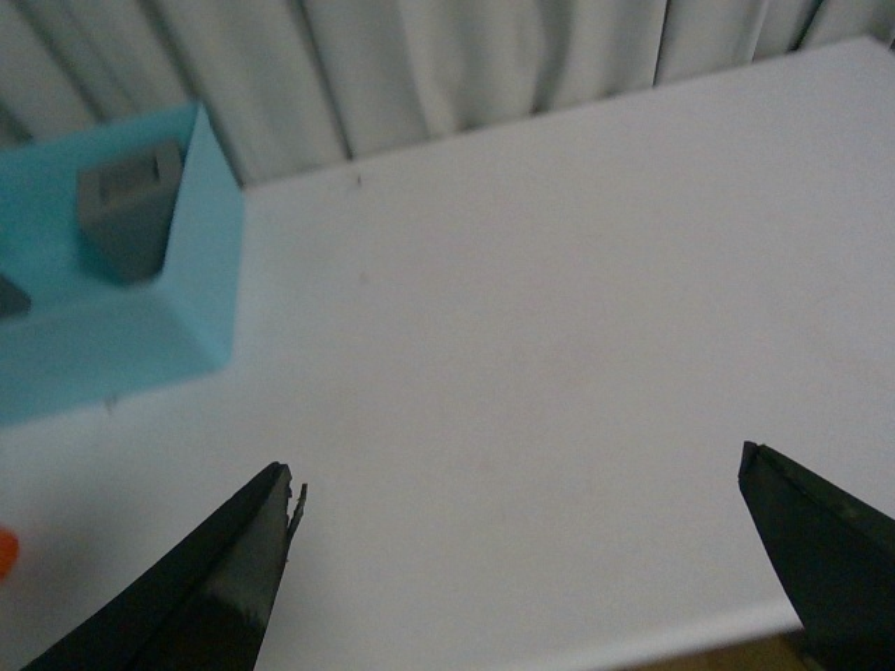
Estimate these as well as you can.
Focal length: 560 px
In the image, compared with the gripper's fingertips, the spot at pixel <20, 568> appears lower.
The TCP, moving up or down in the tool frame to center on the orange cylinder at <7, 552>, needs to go 23 cm down.
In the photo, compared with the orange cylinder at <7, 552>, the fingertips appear higher.
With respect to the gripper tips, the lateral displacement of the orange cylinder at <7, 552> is 30 cm to the left.
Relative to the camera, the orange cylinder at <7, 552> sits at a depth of 36 cm.
